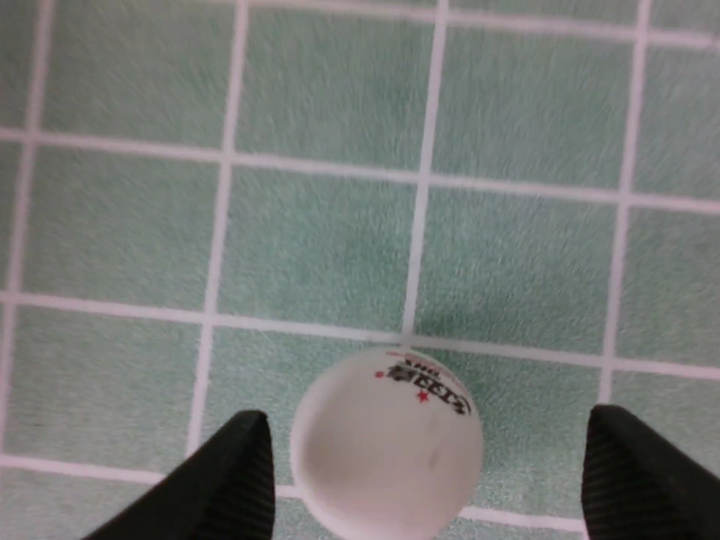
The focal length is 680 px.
The camera sees the surface at (x=255, y=452) at a depth of 106 mm.
The vector from the surface at (x=62, y=53) to the surface at (x=324, y=506) has a length of 124 mm.
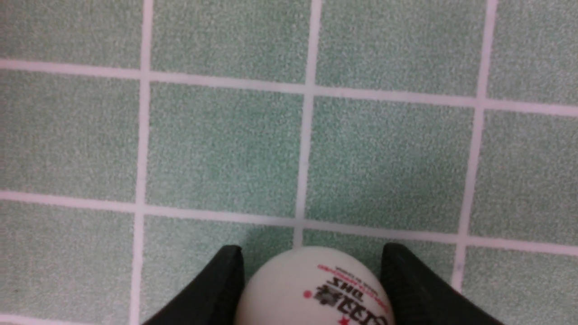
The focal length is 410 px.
The camera sees the surface at (x=496, y=65) at a depth of 116 mm.
The vector from the surface at (x=121, y=28) to the surface at (x=88, y=41) has a length of 11 mm.
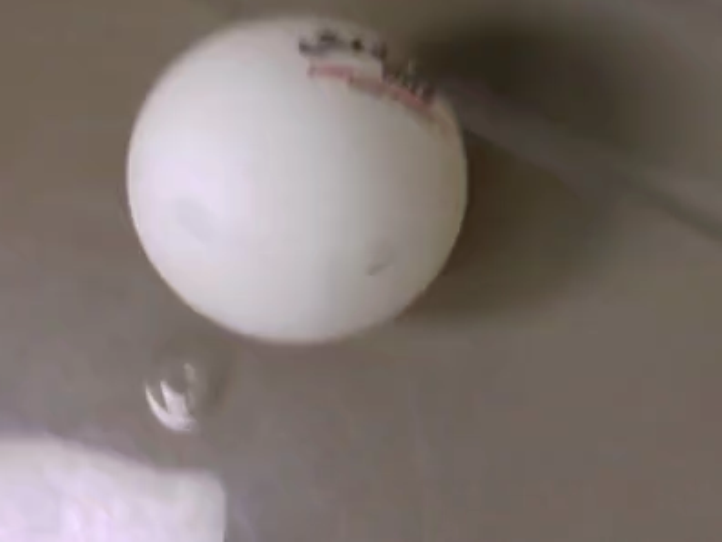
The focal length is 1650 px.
The camera sees the surface at (x=637, y=354) at a depth of 211 mm.
The vector from the surface at (x=287, y=194) to the surface at (x=691, y=460) has a length of 61 mm.
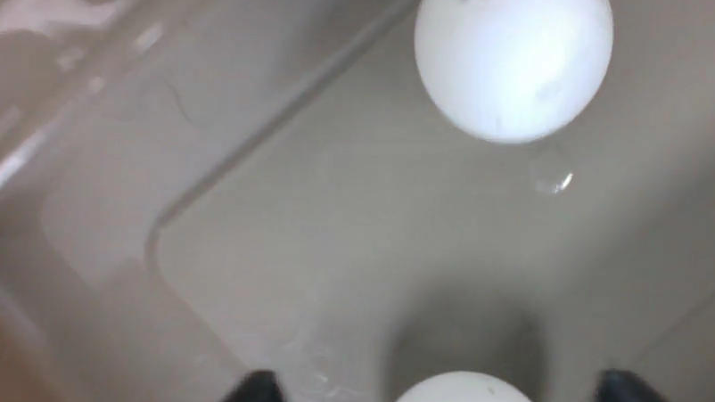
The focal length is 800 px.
The camera sees the surface at (x=362, y=314) at a depth of 187 mm.
The vector from the surface at (x=643, y=242) to the surface at (x=66, y=348) has a length of 135 mm.
